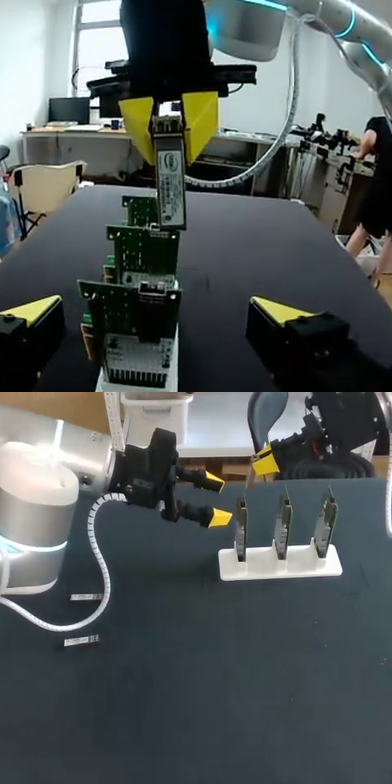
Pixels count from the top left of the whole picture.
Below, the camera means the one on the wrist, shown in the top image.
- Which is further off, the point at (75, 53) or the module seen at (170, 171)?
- The point at (75, 53)
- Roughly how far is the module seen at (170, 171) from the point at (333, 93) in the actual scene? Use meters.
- 3.155 m
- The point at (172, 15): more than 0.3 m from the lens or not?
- No
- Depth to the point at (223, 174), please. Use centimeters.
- 282.5 cm
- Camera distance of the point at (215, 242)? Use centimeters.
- 50.0 cm
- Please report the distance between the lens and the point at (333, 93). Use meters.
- 2.521 m
